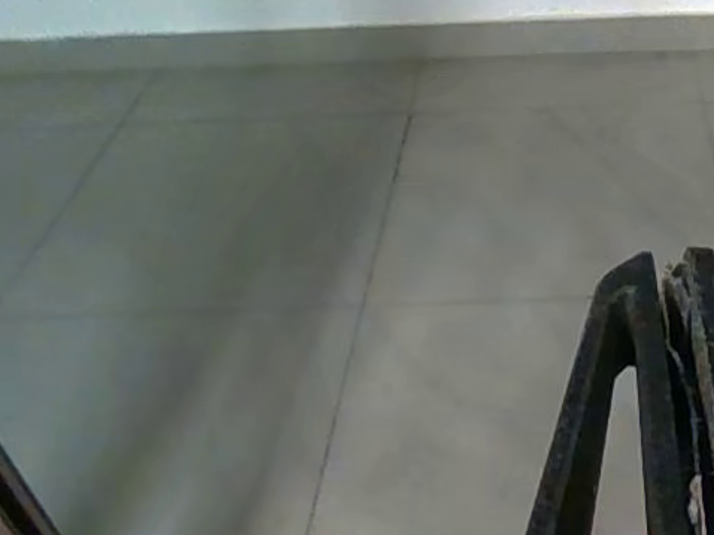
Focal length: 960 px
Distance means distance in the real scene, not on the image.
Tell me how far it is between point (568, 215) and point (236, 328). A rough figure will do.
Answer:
0.5 m
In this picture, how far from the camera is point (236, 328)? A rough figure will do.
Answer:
1.4 m
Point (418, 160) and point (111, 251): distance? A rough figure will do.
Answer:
0.5 m
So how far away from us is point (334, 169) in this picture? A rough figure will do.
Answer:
1.6 m
